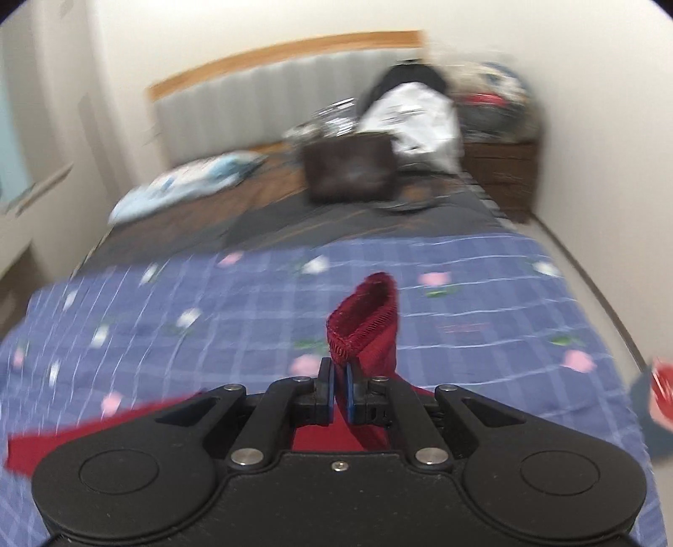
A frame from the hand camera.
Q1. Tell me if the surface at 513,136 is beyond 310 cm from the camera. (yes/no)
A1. No.

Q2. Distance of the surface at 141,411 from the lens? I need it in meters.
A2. Approx. 0.41 m.

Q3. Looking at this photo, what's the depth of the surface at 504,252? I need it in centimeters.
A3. Approx. 58 cm.

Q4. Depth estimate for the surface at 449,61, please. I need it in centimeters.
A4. Approx. 122 cm.

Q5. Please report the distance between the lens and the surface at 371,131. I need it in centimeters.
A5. Approx. 82 cm.

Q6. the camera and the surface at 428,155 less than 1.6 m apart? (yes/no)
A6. Yes.

